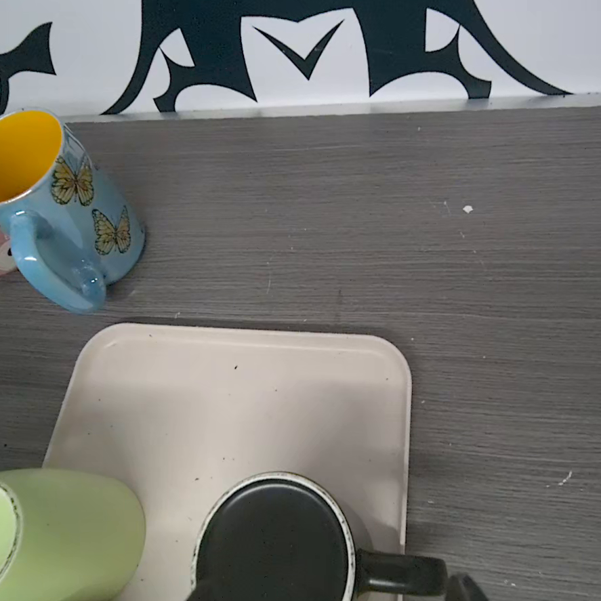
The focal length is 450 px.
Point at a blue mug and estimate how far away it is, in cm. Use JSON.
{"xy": [26, 137], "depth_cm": 35.1}
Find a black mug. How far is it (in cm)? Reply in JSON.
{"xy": [284, 558], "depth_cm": 21.6}
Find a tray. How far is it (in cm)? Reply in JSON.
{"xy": [194, 408], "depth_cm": 35.3}
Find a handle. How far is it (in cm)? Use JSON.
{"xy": [72, 284], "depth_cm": 34.0}
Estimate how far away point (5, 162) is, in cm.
35.4
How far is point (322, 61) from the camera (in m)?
0.448
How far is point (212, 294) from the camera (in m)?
0.393
